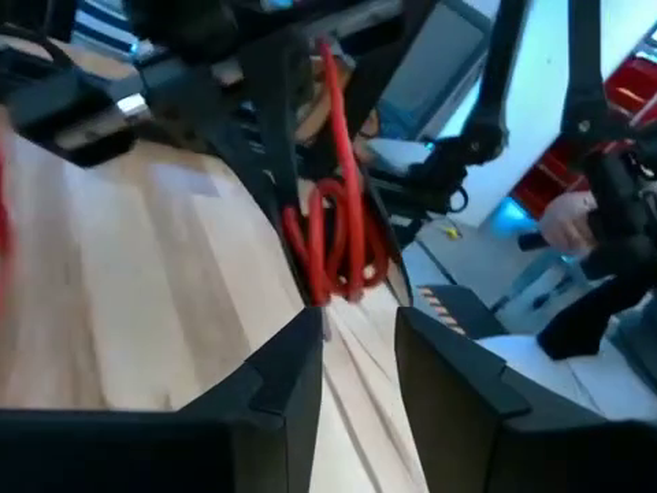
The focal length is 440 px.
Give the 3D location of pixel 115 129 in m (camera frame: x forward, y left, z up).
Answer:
(0.208, 0.103, 0.056)

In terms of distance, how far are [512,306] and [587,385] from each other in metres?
2.068

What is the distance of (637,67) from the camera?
3217 millimetres

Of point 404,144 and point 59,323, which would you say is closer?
point 59,323

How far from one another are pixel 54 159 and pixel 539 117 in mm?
3165

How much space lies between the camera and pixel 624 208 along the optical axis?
0.556 metres

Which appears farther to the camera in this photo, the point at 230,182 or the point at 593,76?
the point at 593,76

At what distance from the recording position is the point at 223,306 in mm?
304

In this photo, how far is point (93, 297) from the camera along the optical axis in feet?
0.823

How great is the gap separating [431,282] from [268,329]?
2116 millimetres

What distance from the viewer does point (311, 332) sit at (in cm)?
8.6

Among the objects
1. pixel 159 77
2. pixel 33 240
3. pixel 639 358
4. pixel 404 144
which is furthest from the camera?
pixel 404 144

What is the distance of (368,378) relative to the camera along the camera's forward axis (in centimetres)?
32.7

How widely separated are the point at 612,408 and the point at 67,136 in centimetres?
75.8

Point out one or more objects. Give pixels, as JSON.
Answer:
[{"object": "wound cord", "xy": [338, 241]}]

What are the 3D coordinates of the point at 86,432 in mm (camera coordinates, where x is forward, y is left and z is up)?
(33, 19, -15)

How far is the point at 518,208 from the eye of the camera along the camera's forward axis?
3503 millimetres

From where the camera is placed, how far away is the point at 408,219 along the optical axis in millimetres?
679
